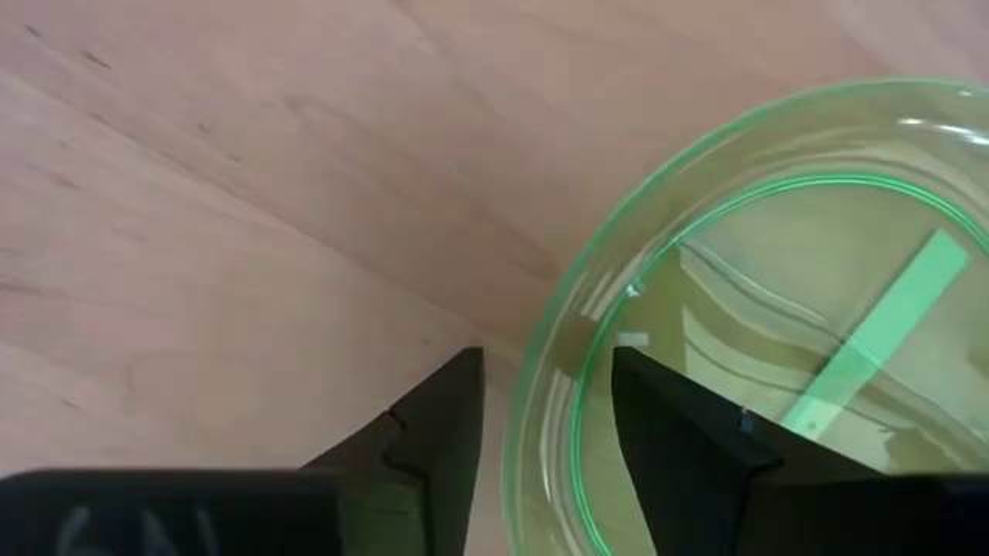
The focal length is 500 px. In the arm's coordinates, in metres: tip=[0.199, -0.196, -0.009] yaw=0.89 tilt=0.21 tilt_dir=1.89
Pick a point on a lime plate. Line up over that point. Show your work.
Lime plate: at (804, 309)
Where the gripper would land: (541, 360)
Gap right in the picture: about 0.064 m
Gap up in the picture: about 0.010 m
Picture right, in the arm's axes = (cos(yaw), sin(yaw)) = (cos(0.89), sin(0.89)) = (0.629, 0.777)
Picture up, in the arm's axes = (-sin(yaw), cos(yaw)) = (-0.777, 0.629)
Move = gap right * picture right + gap up * picture up = 0.064 * (0.629, 0.777) + 0.010 * (-0.777, 0.629) = (0.032, 0.056) m
New position = tip + move = (0.199, -0.196) + (0.032, 0.056) = (0.231, -0.140) m
Length of the move = sqrt(0.032^2 + 0.056^2) = 0.064 m
Lined up before moving (within 0.02 m)? 0.064 >= 0.02, so no
